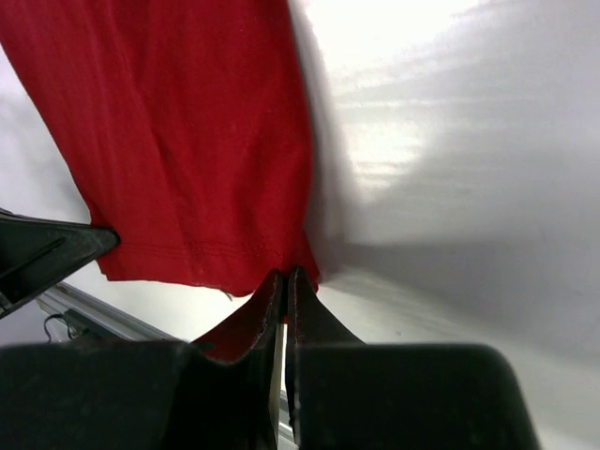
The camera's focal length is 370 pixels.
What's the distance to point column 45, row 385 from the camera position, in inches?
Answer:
~1.3 in.
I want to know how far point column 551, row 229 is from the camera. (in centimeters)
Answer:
~10.1 cm.
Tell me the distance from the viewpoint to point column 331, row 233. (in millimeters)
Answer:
~154 mm.
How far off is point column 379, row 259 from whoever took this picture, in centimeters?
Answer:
~14.4 cm.
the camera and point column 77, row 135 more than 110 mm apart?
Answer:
Yes.
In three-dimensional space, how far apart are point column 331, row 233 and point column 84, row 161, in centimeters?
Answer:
~20.1 cm.
